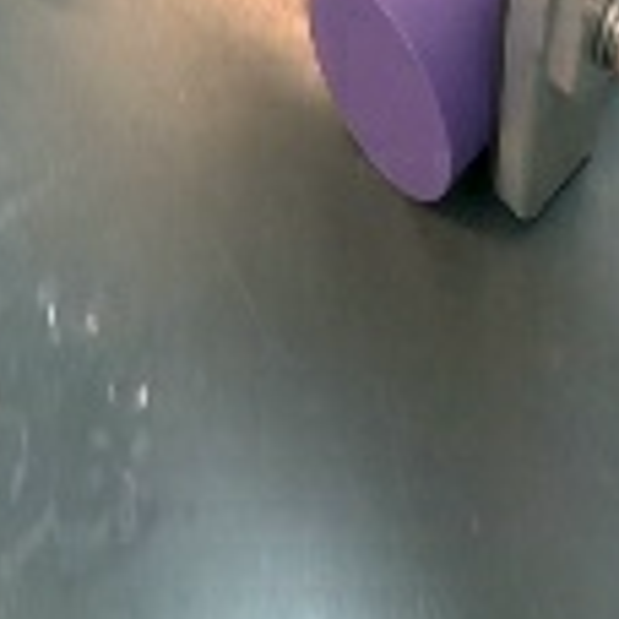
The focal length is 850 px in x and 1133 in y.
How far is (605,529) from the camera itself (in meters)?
0.117

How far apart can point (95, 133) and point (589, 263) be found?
3.48 inches

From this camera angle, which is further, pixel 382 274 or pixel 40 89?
pixel 40 89

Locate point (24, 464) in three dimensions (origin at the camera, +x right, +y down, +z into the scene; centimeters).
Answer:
(-4.2, 1.7, 13.4)

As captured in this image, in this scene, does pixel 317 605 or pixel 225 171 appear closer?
pixel 317 605

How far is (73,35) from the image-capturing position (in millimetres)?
166

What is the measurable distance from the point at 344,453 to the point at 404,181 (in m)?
0.035

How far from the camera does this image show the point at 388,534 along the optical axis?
0.121 metres

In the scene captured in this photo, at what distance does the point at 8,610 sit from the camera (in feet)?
0.412

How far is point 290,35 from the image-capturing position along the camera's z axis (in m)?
0.159

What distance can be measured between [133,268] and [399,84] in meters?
0.050

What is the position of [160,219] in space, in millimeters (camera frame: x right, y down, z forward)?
(-25, -12, 147)

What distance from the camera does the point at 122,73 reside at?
161mm

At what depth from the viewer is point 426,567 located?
11.9 centimetres

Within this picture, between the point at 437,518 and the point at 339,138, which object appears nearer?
the point at 437,518

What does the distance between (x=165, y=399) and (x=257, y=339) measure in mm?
15

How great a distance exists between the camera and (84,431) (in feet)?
0.441

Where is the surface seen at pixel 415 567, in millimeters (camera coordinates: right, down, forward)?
(15, 27, 119)

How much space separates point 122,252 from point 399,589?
6.3cm

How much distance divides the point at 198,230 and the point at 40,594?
0.158ft

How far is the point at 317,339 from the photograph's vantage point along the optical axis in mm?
135
